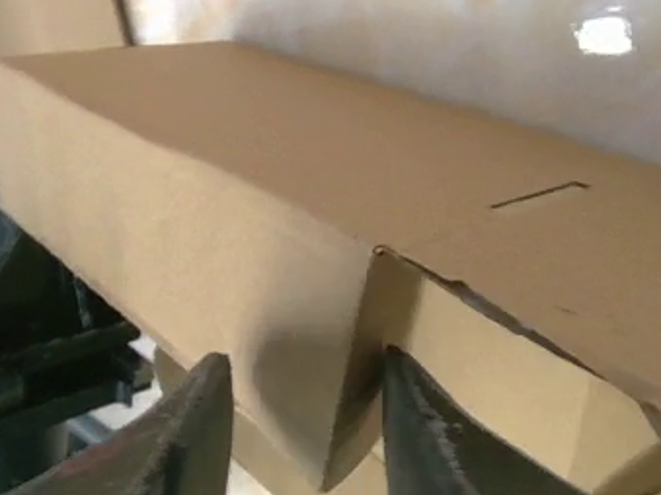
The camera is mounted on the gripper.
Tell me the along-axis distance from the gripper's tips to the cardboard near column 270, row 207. 0.8 in
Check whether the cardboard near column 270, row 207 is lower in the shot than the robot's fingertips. no
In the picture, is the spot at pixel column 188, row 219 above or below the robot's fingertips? above
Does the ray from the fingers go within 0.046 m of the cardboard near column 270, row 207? yes
